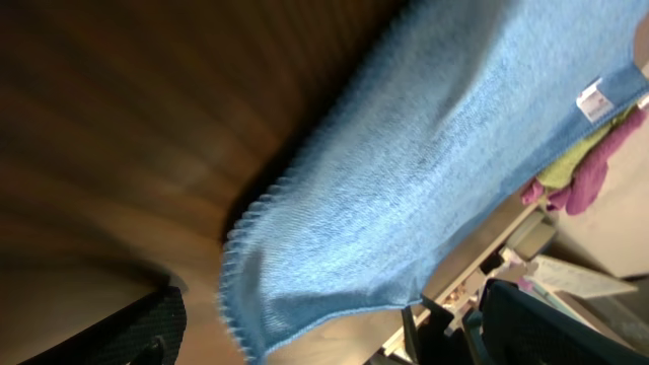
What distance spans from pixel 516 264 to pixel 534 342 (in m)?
1.386

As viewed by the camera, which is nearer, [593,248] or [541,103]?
[541,103]

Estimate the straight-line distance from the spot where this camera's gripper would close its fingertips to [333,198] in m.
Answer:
0.039

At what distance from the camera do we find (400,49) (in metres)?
0.091

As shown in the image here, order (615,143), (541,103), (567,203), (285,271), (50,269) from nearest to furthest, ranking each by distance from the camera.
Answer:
(50,269)
(285,271)
(541,103)
(615,143)
(567,203)

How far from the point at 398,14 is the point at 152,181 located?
71 millimetres

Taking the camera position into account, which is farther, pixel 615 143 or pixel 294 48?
pixel 615 143

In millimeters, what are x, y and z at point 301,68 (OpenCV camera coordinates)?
(-6, -26, 75)

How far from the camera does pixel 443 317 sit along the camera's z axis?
374mm

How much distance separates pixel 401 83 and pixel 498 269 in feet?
4.492

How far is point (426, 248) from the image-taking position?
0.271 metres

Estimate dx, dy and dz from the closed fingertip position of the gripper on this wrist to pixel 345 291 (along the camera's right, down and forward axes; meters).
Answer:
(0.012, 0.032, 0.105)

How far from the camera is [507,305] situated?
0.074 metres

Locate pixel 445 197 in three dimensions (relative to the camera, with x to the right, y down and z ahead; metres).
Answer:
(0.076, 0.009, 0.211)

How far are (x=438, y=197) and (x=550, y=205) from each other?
0.480 m

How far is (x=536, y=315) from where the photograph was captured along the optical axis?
0.221ft

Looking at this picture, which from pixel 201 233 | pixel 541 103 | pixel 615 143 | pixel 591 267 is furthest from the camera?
pixel 591 267

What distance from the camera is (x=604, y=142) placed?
19.32 inches

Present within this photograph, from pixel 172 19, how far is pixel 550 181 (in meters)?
0.597

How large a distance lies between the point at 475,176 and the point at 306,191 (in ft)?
0.535

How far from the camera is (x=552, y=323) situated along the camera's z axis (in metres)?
0.064

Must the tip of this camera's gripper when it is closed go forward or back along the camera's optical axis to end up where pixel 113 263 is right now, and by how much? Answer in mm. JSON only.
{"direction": "back", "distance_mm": 18}

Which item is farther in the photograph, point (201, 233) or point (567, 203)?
point (567, 203)

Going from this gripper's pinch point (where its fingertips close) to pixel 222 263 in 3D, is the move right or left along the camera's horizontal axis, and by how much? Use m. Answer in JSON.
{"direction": "left", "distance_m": 0.034}

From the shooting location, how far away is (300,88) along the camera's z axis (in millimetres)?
78

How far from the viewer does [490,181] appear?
26.9 cm

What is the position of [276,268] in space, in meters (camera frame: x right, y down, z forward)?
(-0.019, 0.032, 0.126)
